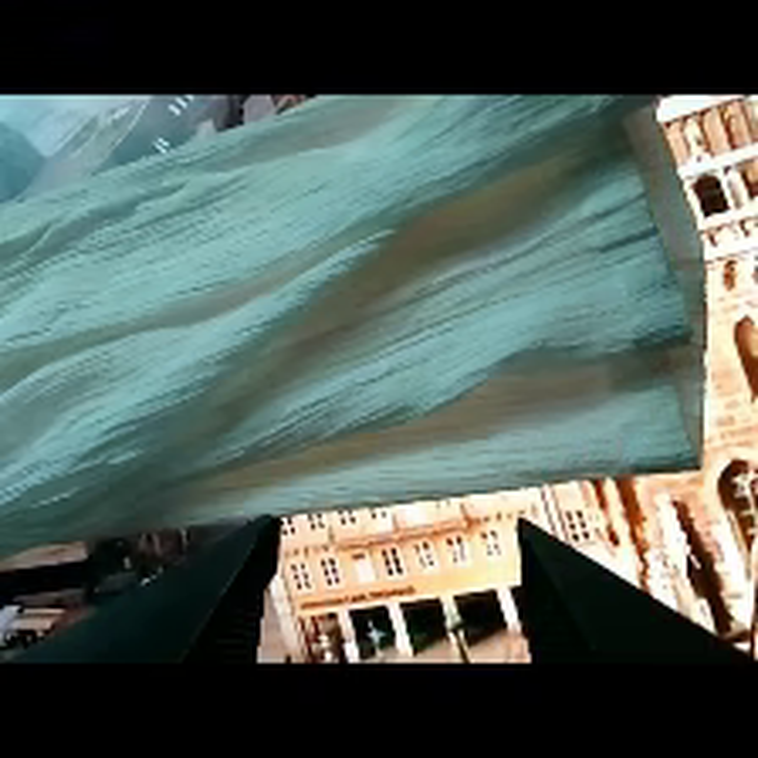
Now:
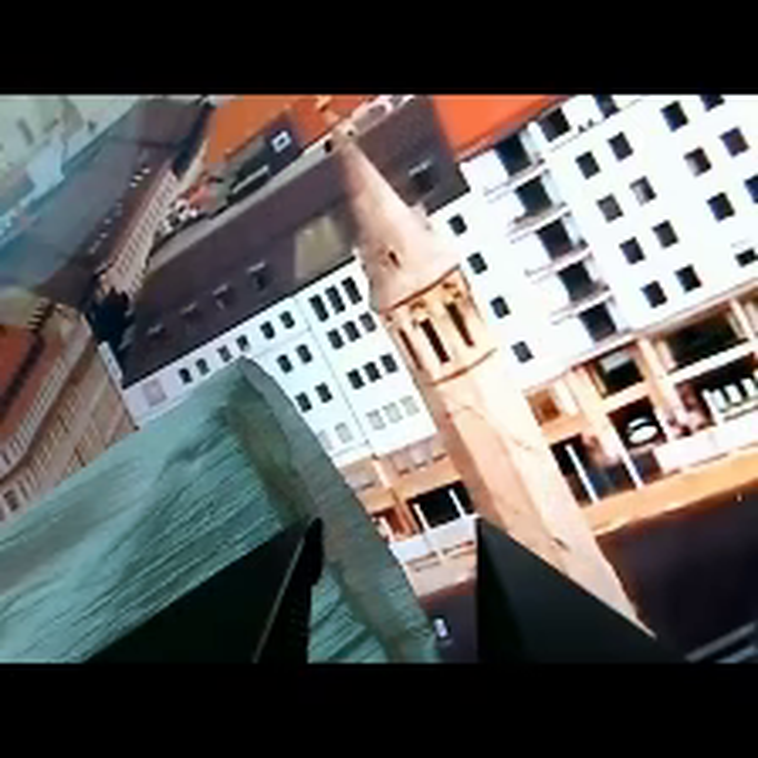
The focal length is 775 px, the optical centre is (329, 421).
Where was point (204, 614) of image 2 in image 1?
on the gripper
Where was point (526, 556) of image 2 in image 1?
on the gripper
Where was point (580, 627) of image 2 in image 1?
on the gripper
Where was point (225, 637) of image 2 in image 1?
on the gripper
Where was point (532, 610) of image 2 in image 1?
on the gripper
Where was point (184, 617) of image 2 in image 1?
on the gripper
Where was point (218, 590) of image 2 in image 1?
on the gripper
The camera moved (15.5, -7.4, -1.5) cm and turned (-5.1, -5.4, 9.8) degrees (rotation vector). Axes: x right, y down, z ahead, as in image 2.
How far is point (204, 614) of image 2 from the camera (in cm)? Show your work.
Same point in image 1: it moves with the camera, so can't triangulate
Estimated depth ≈ 11.6 cm
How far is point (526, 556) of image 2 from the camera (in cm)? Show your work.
Same point in image 1: it moves with the camera, so can't triangulate
Estimated depth ≈ 14.2 cm
